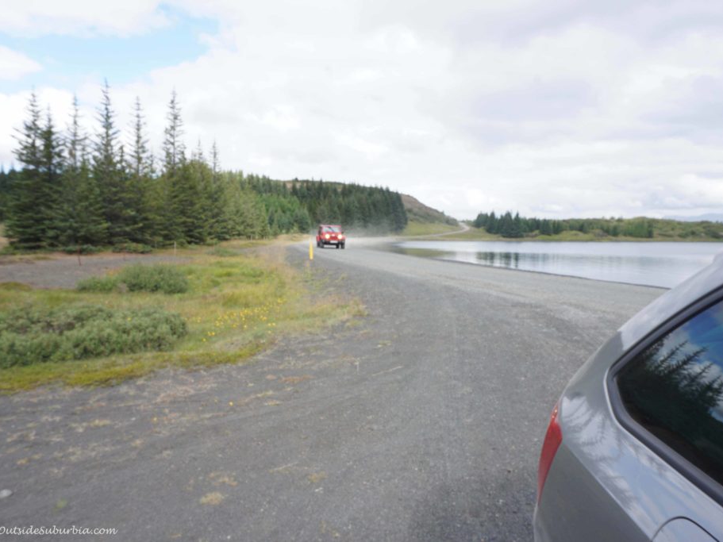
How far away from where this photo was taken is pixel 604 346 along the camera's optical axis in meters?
1.71

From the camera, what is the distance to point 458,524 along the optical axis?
2511mm

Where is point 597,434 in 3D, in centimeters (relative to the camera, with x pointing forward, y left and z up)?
(145, -85, -59)

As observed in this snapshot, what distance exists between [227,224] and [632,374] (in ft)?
208

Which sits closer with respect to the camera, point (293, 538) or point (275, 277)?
point (293, 538)

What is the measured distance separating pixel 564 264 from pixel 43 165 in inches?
1687

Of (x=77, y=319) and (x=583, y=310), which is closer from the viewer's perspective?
(x=77, y=319)

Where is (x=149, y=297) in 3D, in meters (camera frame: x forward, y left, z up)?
(13.38, 6.69, -0.83)

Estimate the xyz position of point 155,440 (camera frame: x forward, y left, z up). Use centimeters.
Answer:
(365, 177, -147)

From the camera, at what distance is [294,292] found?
45.0 ft

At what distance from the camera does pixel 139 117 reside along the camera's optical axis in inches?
1933

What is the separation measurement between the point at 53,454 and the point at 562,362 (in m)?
5.71

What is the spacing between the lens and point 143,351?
22.1 feet

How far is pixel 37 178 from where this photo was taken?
34.8 metres

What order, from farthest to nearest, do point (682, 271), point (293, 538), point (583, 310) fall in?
point (682, 271) → point (583, 310) → point (293, 538)

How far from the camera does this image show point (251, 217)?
7393 cm

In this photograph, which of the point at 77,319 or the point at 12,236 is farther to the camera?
the point at 12,236

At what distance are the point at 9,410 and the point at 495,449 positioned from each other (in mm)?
4717

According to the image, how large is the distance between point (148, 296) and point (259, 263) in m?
11.9

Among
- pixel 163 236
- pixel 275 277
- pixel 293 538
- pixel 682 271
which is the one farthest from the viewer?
pixel 163 236

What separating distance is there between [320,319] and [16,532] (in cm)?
640

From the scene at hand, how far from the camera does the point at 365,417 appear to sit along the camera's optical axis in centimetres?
407

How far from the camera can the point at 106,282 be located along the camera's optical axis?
15003 millimetres
